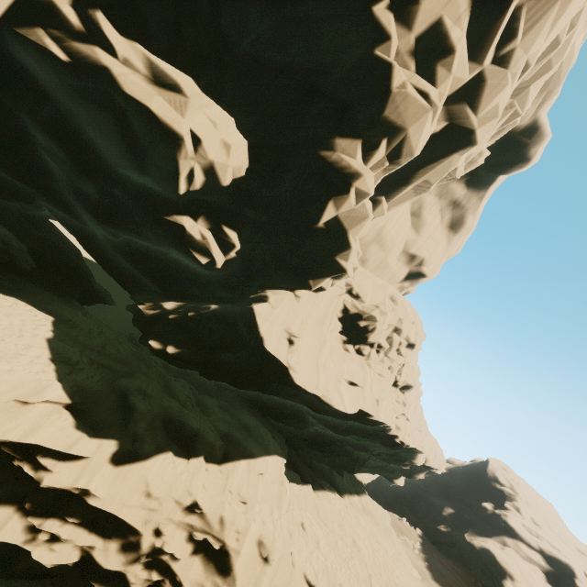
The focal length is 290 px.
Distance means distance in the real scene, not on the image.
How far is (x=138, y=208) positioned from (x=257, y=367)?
27.6ft

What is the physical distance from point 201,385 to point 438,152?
789 inches

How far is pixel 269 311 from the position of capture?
13.3 meters

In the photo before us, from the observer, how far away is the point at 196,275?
626 inches

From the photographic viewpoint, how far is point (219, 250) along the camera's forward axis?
1327 cm

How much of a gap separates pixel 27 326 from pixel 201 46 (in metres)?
12.7

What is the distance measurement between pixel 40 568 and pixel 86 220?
572 inches

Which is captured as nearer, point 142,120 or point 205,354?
point 142,120

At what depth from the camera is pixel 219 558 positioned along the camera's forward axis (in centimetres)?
1077

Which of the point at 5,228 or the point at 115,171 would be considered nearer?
the point at 115,171

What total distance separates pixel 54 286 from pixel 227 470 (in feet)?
42.1

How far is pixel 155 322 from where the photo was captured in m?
13.7

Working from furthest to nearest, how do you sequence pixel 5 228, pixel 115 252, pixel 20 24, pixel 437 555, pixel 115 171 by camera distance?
pixel 437 555, pixel 115 252, pixel 5 228, pixel 115 171, pixel 20 24

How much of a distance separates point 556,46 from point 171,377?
90.6 feet

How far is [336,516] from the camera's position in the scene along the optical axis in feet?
60.5

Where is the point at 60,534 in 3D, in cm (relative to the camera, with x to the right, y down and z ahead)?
(-722, 748, 912)

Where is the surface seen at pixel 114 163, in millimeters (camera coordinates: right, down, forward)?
(-7040, -5096, 11523)

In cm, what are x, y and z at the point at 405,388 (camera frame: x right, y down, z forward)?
(721, 609, 1883)

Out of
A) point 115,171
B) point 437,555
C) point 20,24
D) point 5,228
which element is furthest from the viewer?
point 437,555

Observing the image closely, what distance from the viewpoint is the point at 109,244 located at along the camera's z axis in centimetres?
1641

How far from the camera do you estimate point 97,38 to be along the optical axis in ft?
30.1

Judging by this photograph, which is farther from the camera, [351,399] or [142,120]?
[351,399]

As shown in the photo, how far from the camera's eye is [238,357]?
11.8 m
